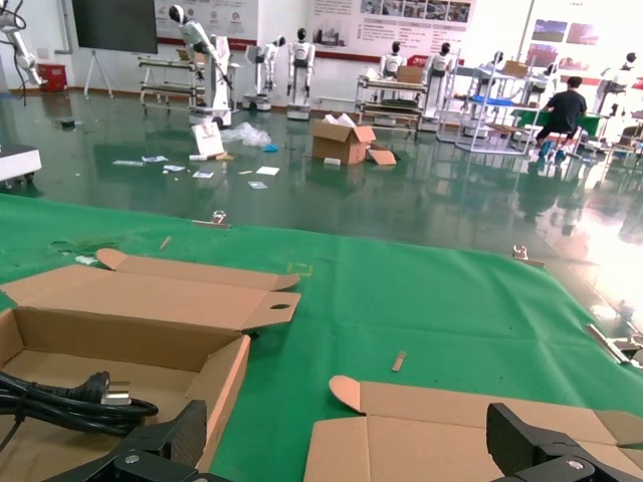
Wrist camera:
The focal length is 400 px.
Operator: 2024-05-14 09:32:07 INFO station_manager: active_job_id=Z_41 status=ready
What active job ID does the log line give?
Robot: The active job ID is Z_41.
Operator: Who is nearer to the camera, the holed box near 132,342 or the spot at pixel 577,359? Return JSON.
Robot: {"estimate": "holed box near 132,342"}
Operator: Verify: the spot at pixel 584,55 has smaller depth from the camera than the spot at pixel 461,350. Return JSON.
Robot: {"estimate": false}
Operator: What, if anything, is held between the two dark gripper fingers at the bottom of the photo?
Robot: Nothing
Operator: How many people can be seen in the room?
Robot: There is one person in view.
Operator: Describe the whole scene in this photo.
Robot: Open cardboard boxes sit on a green-covered surface in the foreground, and the one on the left contains a coiled black cable with a plug. Beyond it is a large room with a shiny green floor, where papers, plastic and another open box lie scattered. Along the far side are white and black robots, shelves, a dark screen, wall posters and a person in dark clothing sitting down.
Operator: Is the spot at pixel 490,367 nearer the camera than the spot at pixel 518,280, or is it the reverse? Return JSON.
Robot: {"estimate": "spot at pixel 490,367"}
